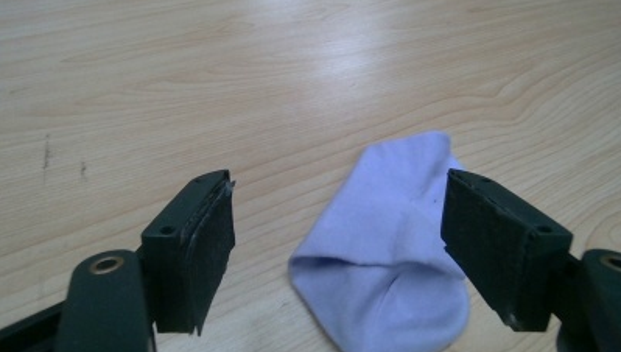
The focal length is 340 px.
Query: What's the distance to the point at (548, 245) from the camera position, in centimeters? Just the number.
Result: 6.7
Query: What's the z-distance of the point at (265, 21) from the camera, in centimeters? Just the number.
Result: 30.3
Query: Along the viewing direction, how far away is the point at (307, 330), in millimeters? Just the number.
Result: 155
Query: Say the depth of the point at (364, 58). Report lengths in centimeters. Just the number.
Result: 27.9
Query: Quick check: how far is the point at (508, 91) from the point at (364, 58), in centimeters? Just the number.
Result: 11.4
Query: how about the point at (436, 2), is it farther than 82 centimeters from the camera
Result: No
